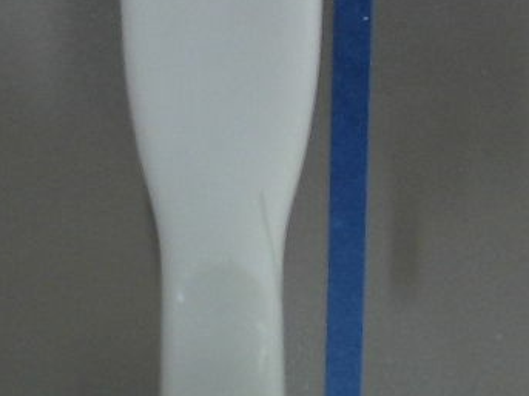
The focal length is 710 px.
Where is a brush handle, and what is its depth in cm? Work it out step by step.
Position in the image: (216, 53)
Endpoints: (131, 114), (312, 114)
Apparent size = 312 - 131 = 181 px
Actual size ≈ 3.9 cm
Depth = focal length · actual size / apparent size = 710 · 3.9 / 181 = 15.3 cm
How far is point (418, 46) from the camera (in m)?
0.186
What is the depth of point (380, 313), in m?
0.195
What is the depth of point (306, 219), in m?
0.192
